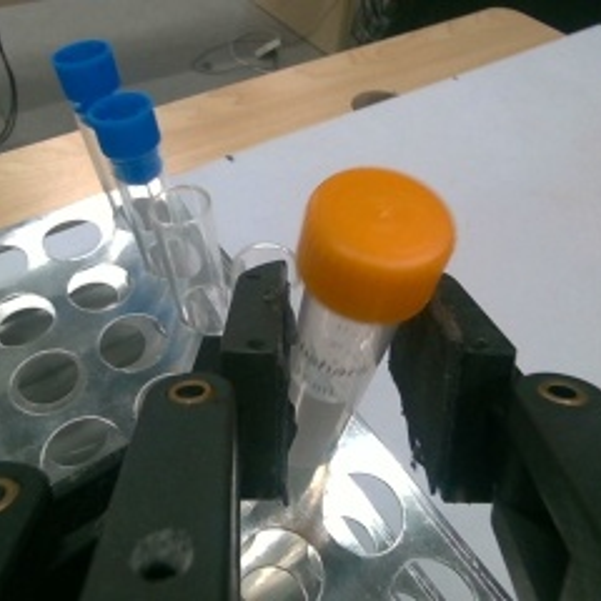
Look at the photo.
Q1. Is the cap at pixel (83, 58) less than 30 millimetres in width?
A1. Yep.

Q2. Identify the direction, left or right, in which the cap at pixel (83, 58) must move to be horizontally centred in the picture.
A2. right

